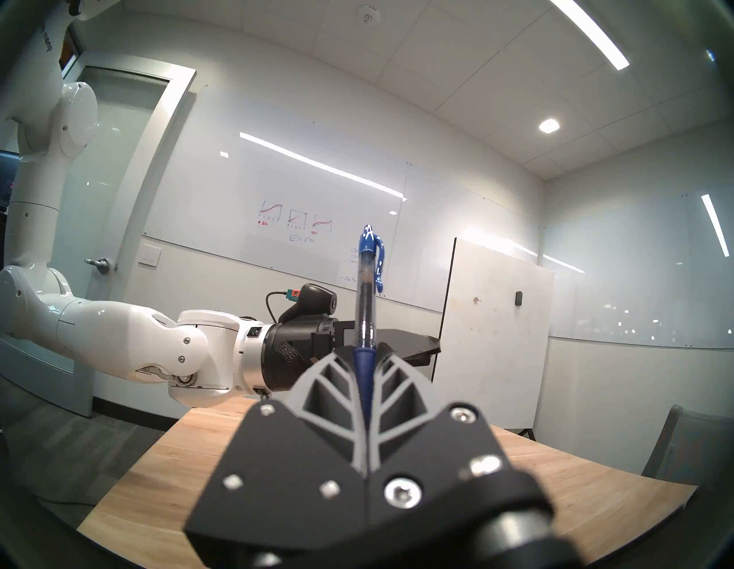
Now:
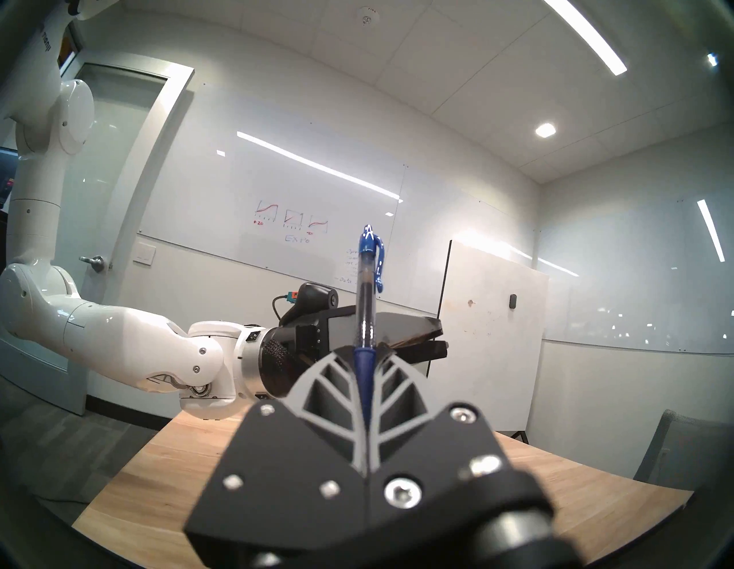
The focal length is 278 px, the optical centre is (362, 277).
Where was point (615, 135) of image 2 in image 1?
[618, 130]
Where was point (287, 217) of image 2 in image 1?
[291, 217]
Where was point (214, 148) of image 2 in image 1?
[217, 149]
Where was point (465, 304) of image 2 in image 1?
[471, 302]
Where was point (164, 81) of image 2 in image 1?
[166, 82]
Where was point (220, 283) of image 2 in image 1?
[225, 283]
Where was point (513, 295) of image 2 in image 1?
[519, 292]
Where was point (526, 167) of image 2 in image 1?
[530, 164]
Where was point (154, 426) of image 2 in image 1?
[161, 426]
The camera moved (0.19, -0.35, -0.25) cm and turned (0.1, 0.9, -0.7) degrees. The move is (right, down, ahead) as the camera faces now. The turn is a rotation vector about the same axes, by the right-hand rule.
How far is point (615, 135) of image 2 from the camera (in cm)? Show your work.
Same point in image 1: (618, 130)
Lens distortion: too large to triangulate
Depth ~ 199.3 cm
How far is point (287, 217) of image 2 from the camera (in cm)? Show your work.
Same point in image 1: (291, 217)
Lens distortion: small
With the camera's turn undone = (291, 217) rotated by (-0.1, -0.9, 0.7) degrees = (287, 216)
Parallax in y = 216 - 217 = -1 px, too small to triangulate
Depth ~ 200.6 cm
